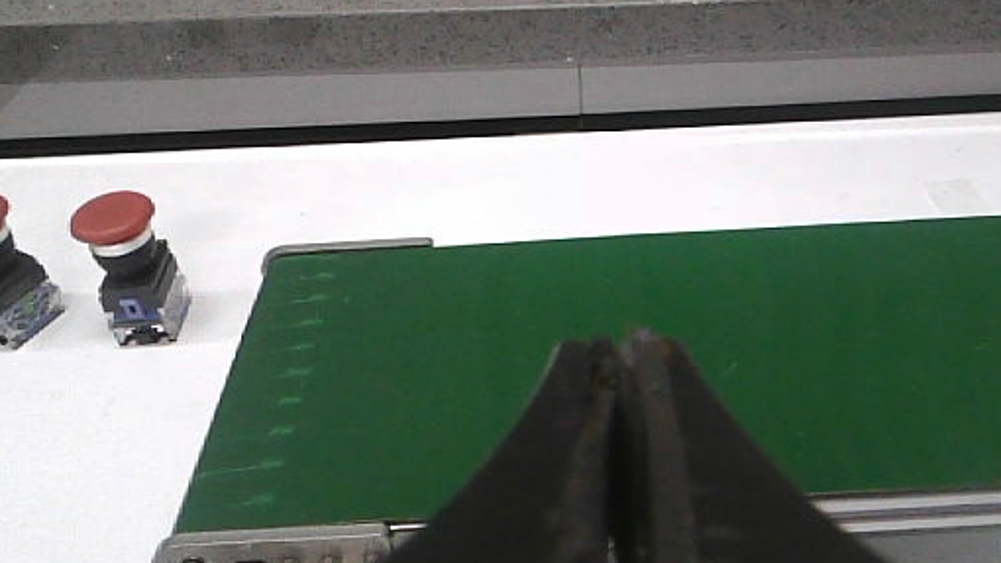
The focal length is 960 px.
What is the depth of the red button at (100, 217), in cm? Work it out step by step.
Actual size ≈ 3.8 cm
Edge pixels: (71, 217), (150, 217)
Apparent size = 150 − 71 = 79 px
Depth = focal length × actual size / apparent size = 960 × 3.8 / 79 = 46.2 cm
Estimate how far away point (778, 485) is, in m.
0.079
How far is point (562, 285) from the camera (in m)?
0.436
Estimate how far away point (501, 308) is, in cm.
42.4
